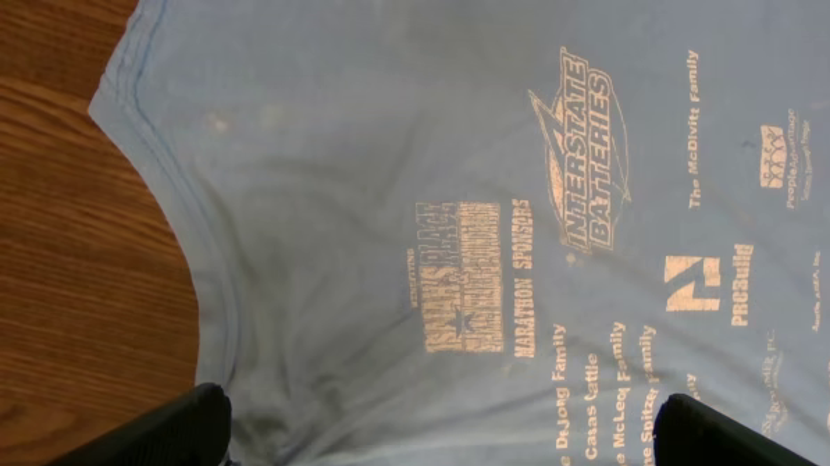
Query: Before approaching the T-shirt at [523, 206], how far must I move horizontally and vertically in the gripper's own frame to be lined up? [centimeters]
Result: right by 4.5, down by 2.2
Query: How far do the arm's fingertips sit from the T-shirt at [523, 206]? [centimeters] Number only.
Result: 19.0
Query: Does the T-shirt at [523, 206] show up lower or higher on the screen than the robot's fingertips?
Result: higher
